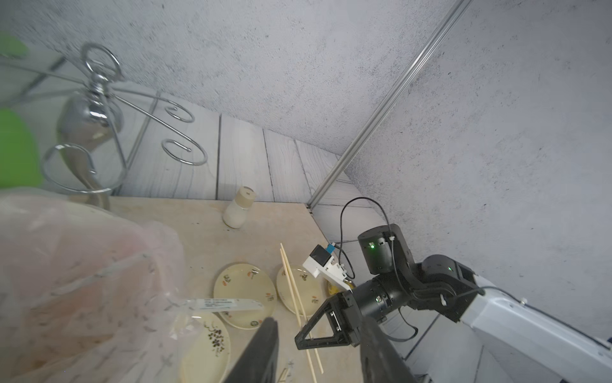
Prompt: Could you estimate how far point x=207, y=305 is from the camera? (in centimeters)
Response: Maybe 22.0 cm.

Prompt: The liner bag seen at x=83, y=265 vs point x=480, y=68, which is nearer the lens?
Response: I'd say the liner bag seen at x=83, y=265.

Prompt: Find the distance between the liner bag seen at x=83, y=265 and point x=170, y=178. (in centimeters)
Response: 39.5 cm or so.

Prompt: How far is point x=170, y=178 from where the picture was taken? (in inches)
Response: Somewhere near 21.4 in.

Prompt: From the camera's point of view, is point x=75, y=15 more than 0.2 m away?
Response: Yes

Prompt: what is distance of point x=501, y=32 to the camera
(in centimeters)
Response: 59.1 cm or so.

